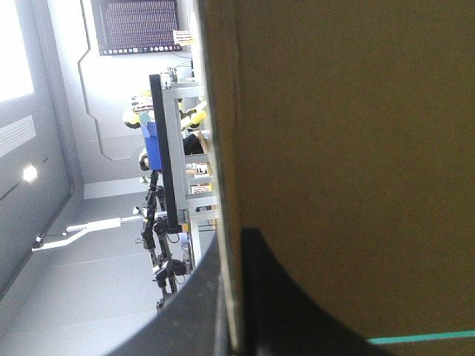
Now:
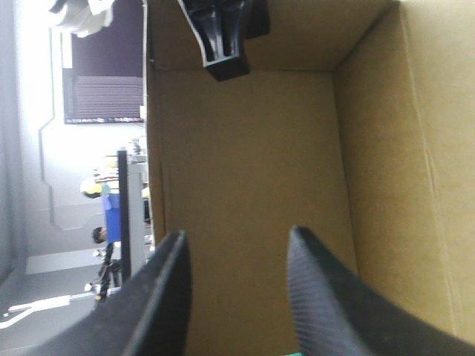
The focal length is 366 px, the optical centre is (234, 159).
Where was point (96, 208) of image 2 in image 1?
[141, 138]
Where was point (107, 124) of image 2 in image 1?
[142, 54]
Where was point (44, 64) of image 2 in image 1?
out of view
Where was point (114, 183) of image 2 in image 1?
[151, 111]
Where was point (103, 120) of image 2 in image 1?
[138, 50]
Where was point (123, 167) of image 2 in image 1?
[158, 92]
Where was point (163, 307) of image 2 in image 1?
on the gripper
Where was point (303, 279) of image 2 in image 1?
on the gripper
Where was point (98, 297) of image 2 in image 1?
[146, 220]
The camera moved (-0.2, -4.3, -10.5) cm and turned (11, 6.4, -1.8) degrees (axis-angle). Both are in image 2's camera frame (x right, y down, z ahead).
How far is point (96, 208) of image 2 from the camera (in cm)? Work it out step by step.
In image 1: (141, 138)
Lens distortion: small
Without the rotation = (141, 138) rotated by (-11, -6.4, 1.8) degrees = (95, 205)
Parallax in y = 205 − 208 = -3 px, too small to triangulate
Depth by eye ≈ 576.8 cm
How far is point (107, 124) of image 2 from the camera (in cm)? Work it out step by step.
In image 1: (142, 54)
Lens distortion: small
Without the rotation = (142, 54) rotated by (-11, -6.4, 1.8) degrees = (104, 121)
Parallax in x = 104 − 107 = -3 px, too small to triangulate
Depth by eye ≈ 570.4 cm
